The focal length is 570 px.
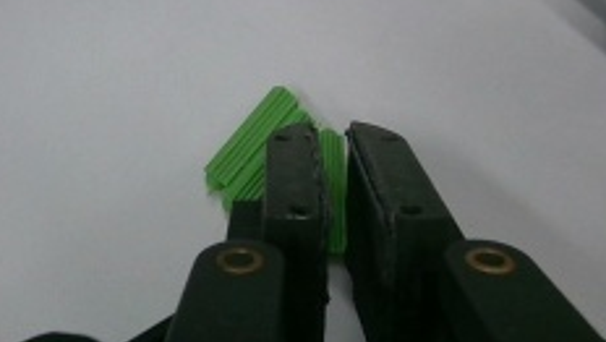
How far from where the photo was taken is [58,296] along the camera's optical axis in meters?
0.112

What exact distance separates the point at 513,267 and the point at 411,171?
0.068ft

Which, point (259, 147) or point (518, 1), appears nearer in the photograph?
point (259, 147)

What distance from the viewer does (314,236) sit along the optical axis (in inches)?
2.91

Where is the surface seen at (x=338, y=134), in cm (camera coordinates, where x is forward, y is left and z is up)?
(11.3, -0.7, 0.7)

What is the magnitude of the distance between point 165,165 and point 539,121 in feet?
0.253

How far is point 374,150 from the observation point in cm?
8.8

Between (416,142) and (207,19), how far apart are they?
0.057 meters

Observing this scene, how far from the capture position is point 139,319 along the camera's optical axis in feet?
0.357

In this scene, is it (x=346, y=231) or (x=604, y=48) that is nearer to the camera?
(x=346, y=231)

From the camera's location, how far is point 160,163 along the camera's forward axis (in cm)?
12.0

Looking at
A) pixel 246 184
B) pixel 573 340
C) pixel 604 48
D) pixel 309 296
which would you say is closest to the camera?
pixel 573 340

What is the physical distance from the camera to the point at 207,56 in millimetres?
129

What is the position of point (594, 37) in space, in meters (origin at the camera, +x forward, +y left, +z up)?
(0.121, -0.062, 0.028)

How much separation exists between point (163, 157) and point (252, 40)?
1.33 inches

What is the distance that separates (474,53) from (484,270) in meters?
0.069

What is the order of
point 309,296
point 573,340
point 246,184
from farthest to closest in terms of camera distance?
point 246,184 → point 309,296 → point 573,340

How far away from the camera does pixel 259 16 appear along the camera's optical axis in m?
0.131

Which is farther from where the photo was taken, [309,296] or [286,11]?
[286,11]

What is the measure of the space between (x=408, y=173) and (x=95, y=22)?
0.306 feet

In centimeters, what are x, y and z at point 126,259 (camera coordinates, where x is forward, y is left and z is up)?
(11.3, 3.5, -1.8)

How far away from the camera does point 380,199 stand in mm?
78

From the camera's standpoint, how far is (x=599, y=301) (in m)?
0.102
